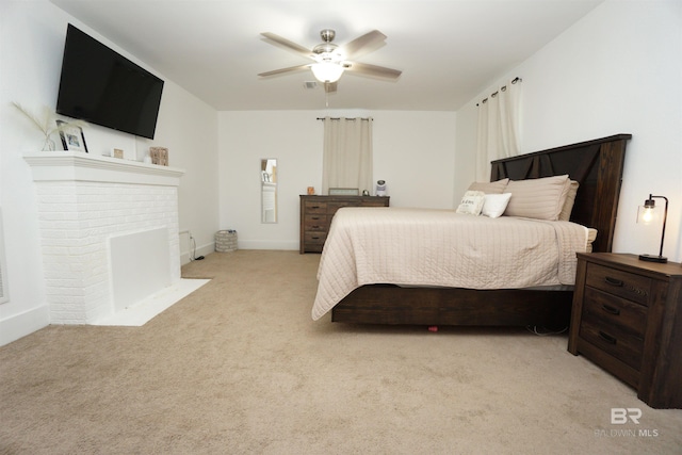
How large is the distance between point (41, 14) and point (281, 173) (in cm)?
331

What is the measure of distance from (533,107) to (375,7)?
6.10 feet

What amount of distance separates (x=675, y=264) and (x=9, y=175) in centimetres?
392

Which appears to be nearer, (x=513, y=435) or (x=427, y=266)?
(x=513, y=435)

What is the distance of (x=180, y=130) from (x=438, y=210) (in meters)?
3.54

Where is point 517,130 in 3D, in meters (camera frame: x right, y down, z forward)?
(1.90, -1.04, 3.10)

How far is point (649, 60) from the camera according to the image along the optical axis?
178cm

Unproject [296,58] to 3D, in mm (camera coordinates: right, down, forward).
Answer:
(-472, -1810, 3074)

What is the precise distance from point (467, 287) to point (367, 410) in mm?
1007

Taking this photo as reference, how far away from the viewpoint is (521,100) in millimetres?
3072

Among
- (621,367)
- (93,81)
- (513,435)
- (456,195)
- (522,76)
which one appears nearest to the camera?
(513,435)

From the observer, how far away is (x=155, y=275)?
2.80 metres

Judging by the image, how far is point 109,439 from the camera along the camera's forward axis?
1116 millimetres

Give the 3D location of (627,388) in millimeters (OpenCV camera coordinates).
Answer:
(1461, 822, 1470)

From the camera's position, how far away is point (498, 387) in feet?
4.79

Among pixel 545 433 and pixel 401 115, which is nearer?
pixel 545 433

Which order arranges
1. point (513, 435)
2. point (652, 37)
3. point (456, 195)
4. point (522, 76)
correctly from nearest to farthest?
point (513, 435), point (652, 37), point (522, 76), point (456, 195)

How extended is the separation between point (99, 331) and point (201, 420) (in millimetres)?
1322

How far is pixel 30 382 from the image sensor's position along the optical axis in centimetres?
145

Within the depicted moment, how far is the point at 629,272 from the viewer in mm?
1451

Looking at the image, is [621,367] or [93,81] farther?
[93,81]

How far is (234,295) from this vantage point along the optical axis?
2.74 metres

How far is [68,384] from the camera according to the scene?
4.72ft
